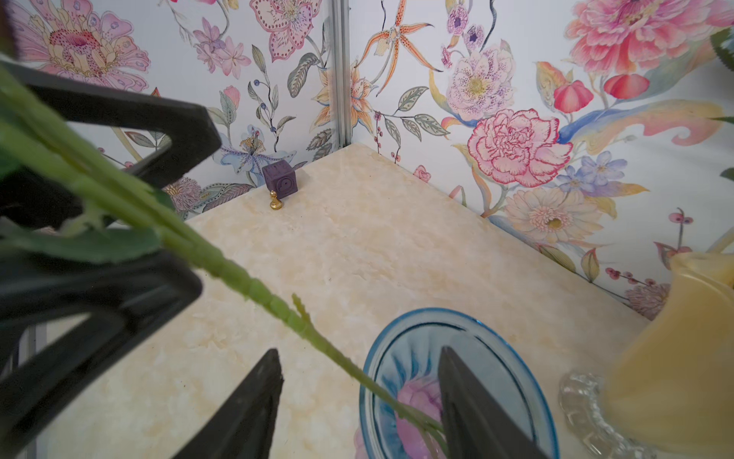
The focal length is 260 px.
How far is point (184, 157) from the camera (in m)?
0.091
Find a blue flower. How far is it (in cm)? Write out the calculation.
Pixel: (602, 169)
Endpoints: (599, 154), (607, 182)
Apparent span = √((607 − 599)² + (182 − 154)²) = 29 px
Actual span ≈ 4.1 cm
Distance from the camera = focal length × actual span ÷ apparent span = 260 × 4.1 ÷ 29 = 36.8 cm
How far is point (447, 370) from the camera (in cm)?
9.1
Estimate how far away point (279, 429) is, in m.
0.308
